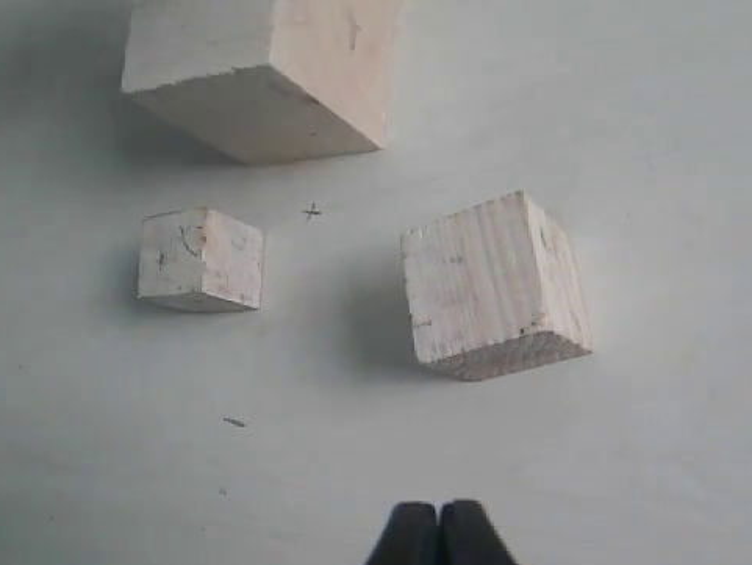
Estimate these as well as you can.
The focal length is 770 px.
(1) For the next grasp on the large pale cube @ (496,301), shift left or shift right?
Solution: right
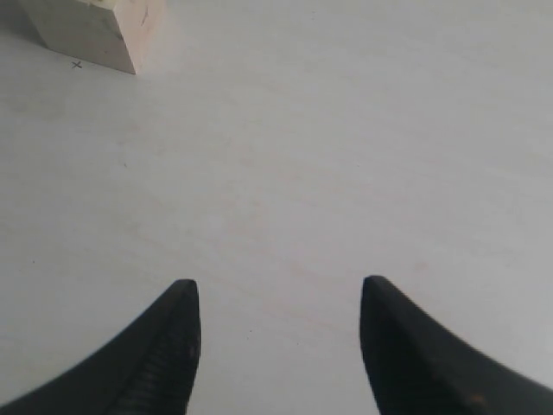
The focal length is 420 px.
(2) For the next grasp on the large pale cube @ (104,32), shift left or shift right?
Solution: left
